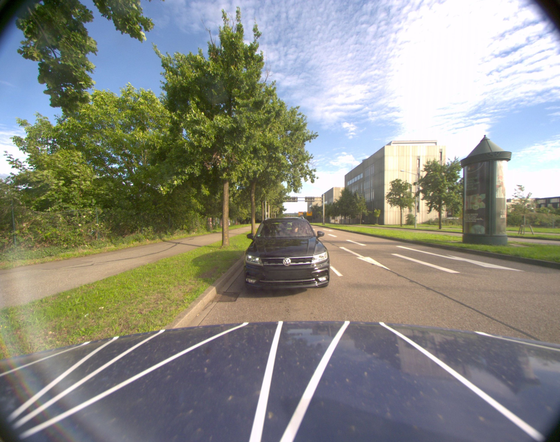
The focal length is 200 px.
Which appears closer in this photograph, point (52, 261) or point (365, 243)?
point (52, 261)

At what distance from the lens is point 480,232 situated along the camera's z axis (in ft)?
30.9

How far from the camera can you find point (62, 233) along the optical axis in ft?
26.2

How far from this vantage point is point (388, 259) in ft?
25.6

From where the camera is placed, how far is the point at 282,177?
66.5 ft

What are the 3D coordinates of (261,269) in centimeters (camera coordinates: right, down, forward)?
(-37, 88, 371)

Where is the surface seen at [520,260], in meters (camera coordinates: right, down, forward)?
(7.81, 1.22, 6.41)

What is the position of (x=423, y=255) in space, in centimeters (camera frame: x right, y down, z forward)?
(607, 139, 838)

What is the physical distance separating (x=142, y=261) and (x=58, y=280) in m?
2.67

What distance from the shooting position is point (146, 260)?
7736mm

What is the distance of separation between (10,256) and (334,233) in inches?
825

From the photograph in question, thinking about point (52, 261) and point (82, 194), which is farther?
point (82, 194)

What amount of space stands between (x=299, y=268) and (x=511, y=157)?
1225cm

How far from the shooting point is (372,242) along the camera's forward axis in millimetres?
13221

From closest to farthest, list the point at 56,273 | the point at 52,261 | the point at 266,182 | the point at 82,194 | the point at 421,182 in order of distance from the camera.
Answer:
the point at 56,273
the point at 52,261
the point at 82,194
the point at 266,182
the point at 421,182

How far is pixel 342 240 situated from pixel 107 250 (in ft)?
44.7

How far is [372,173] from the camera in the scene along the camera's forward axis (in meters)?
66.8

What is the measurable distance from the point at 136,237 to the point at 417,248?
596 inches

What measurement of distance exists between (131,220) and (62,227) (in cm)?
429

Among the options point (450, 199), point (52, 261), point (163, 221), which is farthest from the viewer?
point (450, 199)

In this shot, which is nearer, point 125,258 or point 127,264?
point 127,264

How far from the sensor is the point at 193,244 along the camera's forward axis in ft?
41.5

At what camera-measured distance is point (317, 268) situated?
396cm
